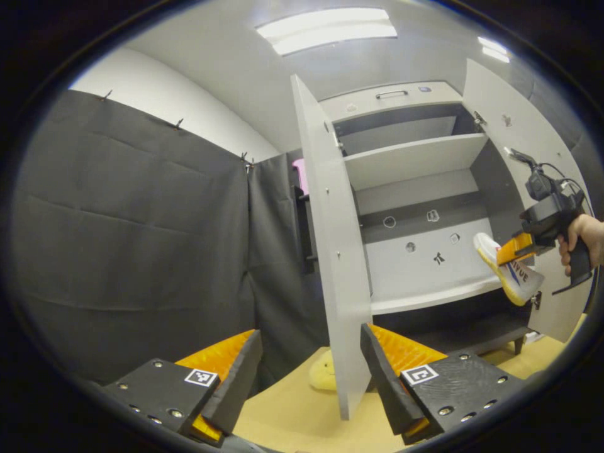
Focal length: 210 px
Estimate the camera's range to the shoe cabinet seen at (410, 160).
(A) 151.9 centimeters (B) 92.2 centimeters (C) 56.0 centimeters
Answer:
C
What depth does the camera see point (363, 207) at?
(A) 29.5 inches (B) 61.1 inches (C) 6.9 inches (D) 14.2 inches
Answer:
A
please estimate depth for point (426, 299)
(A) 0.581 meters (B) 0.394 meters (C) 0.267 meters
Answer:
B
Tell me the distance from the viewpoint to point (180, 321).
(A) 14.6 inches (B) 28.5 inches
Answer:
B
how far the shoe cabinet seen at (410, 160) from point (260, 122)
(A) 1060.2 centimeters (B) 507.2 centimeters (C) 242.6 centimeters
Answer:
C
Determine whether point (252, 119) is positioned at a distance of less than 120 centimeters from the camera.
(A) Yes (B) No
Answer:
B
